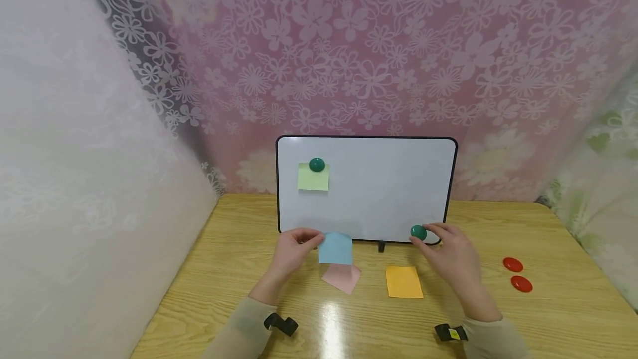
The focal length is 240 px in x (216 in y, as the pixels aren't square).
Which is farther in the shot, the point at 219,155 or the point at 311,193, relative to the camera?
the point at 219,155

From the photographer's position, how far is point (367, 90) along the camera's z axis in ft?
1.69

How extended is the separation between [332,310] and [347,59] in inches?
22.70

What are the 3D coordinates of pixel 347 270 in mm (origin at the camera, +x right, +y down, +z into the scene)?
(84, 242, 573)

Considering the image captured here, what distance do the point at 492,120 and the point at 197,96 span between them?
0.68 meters

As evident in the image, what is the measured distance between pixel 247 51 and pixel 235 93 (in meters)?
0.10

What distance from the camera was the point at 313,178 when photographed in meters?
0.58

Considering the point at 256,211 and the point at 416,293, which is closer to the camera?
the point at 416,293

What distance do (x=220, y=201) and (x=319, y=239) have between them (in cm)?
43.5

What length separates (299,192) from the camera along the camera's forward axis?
1.966ft

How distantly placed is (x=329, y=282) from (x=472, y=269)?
29.2cm

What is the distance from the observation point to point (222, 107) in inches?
22.10

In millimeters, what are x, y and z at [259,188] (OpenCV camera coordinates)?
(-176, 31, 791)

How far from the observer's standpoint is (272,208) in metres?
0.78

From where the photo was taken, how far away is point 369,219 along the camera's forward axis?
58.1 cm

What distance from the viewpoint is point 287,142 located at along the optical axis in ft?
1.89

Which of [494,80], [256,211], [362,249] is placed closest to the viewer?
[494,80]

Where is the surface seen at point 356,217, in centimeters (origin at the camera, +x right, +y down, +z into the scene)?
(10.7, 10.3, 58.6)

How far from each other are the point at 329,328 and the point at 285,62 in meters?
0.60

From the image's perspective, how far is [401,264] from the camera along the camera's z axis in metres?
0.58

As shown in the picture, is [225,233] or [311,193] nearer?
[311,193]

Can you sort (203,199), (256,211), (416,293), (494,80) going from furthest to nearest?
(256,211)
(203,199)
(416,293)
(494,80)

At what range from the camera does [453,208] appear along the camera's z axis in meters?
0.69
